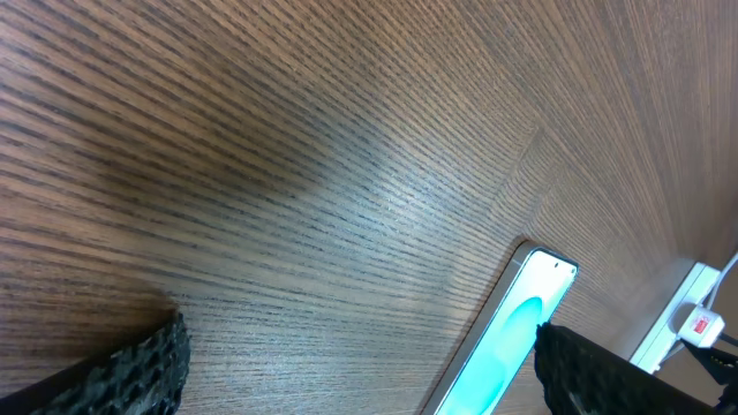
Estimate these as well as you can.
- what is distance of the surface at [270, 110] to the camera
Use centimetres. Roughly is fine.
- The distance from the camera to the surface at [270, 110] is 9 centimetres.
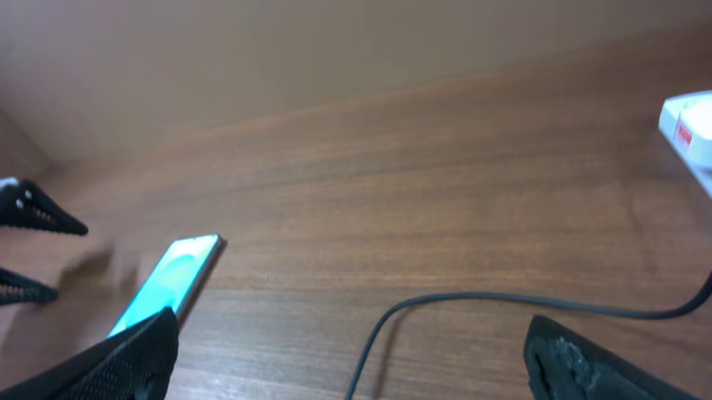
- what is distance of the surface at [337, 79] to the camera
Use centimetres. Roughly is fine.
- The distance from the camera to the surface at [337, 79] is 59 centimetres.
